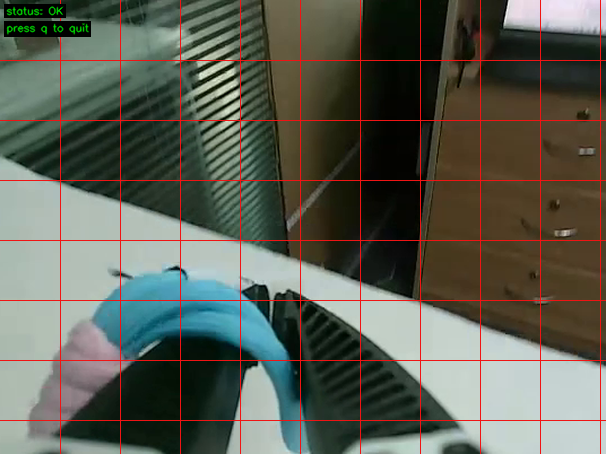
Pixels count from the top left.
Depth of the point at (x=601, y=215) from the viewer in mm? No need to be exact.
1120 mm or so.
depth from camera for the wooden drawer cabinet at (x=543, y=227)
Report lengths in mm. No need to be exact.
The camera is 1196 mm from the wooden drawer cabinet at (x=543, y=227).
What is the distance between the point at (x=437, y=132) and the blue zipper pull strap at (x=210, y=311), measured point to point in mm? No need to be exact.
Around 1123 mm.
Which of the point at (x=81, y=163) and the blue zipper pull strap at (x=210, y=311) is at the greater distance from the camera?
Looks like the point at (x=81, y=163).
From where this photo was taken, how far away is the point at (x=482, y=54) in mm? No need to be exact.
Roughly 1163 mm.
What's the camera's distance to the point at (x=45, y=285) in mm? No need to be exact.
432 mm, roughly.
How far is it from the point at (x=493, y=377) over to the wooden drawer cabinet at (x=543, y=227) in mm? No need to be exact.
They're about 960 mm apart.
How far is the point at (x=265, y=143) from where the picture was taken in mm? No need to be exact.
1223 mm, roughly.
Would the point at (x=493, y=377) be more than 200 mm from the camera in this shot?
yes
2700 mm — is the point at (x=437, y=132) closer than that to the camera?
yes
